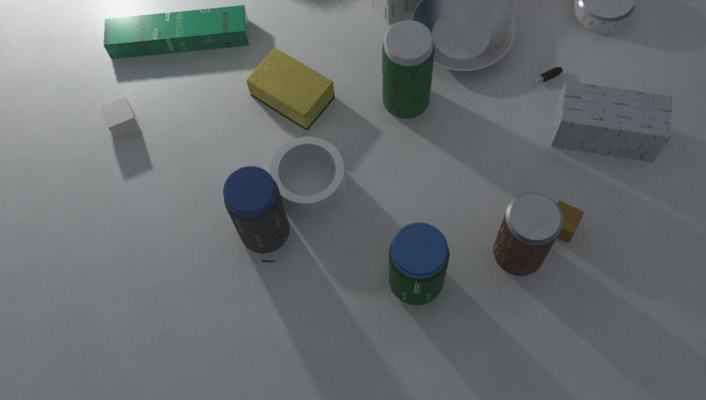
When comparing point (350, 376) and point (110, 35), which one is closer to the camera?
point (350, 376)

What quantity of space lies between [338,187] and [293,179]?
0.284 ft

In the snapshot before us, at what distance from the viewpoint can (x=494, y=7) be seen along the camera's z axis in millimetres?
1143

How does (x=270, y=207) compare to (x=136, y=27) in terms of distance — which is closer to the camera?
(x=270, y=207)

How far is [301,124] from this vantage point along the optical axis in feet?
3.550

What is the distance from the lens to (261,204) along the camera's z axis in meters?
0.897

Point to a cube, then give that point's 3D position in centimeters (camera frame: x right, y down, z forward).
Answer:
(121, 118), at (-32.1, -11.2, 106.7)

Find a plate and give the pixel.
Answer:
(467, 31)

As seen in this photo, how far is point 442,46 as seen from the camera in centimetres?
113.4

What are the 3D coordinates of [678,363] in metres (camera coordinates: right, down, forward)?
(0.396, 0.199, 0.939)

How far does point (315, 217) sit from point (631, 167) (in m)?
0.433

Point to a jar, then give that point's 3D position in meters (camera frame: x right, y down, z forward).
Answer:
(418, 263), at (0.075, 0.073, 0.880)

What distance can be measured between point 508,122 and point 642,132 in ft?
0.594

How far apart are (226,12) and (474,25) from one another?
367 millimetres

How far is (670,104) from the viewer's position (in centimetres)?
100.4

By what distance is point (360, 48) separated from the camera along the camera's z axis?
1.143 m

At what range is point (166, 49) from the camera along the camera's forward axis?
1.143 metres

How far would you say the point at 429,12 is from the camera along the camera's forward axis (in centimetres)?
114.9

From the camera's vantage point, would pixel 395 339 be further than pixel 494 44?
No

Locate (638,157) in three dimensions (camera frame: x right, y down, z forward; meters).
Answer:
(0.386, -0.057, 1.045)
